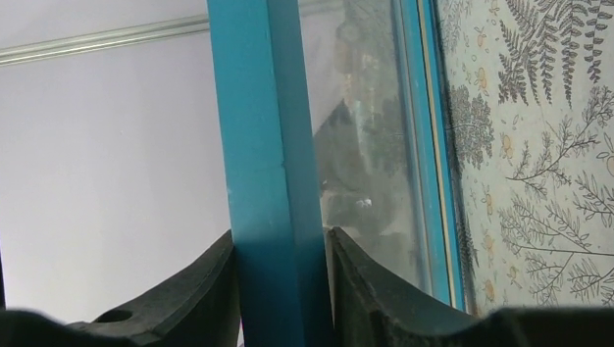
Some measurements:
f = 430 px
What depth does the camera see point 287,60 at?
11.9 centimeters from the camera.
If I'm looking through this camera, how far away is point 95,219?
Roughly 96.2 centimeters.
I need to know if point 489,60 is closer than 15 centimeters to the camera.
No
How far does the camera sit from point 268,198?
It's 11.3 centimeters away.
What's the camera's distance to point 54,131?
I'd say 96.0 centimeters.
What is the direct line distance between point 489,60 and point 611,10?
Straight line: 12.4 centimeters.
